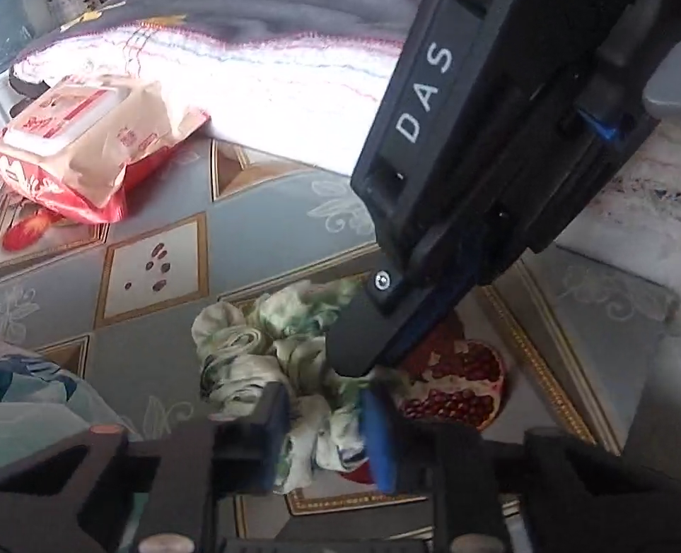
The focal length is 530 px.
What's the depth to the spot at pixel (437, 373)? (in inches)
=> I'd say 7.4 in.
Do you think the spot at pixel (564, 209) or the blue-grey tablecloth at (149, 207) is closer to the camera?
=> The spot at pixel (564, 209).
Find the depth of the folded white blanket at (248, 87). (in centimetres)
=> The camera is 29.4 cm from the folded white blanket at (248, 87).
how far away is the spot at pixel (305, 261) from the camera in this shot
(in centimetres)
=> The depth is 24.9 cm.
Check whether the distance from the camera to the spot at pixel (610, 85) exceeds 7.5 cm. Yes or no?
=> yes
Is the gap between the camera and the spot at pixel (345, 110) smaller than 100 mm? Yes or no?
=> no
